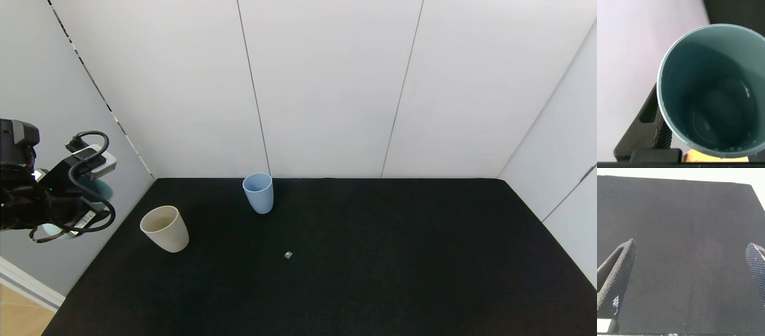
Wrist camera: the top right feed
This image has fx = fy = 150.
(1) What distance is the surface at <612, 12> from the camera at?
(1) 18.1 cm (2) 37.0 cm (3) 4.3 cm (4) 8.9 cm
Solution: 2
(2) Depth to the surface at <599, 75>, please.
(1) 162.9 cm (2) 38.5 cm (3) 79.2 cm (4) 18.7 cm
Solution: 2
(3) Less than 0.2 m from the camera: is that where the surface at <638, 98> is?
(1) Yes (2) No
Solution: 2
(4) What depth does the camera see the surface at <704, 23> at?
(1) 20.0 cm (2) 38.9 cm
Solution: 2
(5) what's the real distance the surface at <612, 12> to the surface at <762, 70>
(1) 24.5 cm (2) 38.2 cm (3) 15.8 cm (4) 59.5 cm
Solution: 2
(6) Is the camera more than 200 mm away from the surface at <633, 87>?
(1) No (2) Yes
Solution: 2
